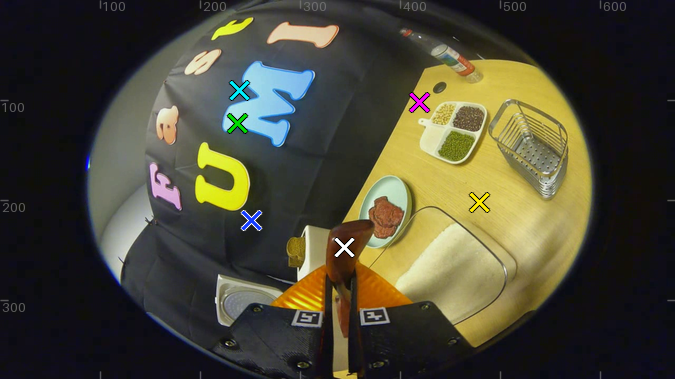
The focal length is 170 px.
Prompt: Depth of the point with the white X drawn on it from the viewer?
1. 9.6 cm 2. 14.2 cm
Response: 1

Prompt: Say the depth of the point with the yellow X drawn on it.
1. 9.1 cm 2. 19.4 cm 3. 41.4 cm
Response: 2

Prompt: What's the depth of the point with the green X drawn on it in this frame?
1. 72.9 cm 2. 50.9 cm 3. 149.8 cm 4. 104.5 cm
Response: 2

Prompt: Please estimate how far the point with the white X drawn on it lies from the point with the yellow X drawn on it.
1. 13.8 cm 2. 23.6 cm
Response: 2

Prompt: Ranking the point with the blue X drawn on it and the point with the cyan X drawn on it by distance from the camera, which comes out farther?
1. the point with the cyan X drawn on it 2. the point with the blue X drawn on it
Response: 2

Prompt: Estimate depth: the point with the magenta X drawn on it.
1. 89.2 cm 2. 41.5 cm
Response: 2

